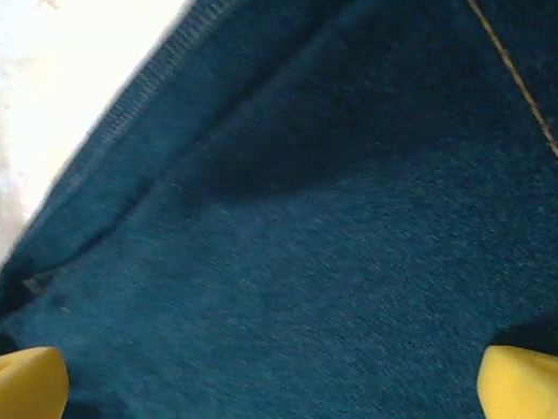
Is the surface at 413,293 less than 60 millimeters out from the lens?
no
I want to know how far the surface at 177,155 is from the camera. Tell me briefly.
It's 147 millimeters away.
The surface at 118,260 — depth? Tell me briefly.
The depth is 177 millimeters.
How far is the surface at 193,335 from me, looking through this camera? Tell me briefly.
Roughly 158 millimeters from the viewpoint.
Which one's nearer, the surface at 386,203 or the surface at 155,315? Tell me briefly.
The surface at 386,203 is closer.
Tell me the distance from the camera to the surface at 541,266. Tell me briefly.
Its depth is about 90 millimeters.
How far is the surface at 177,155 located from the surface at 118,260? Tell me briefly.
About 60 millimeters.
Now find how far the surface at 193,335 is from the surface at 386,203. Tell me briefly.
Just about 92 millimeters.
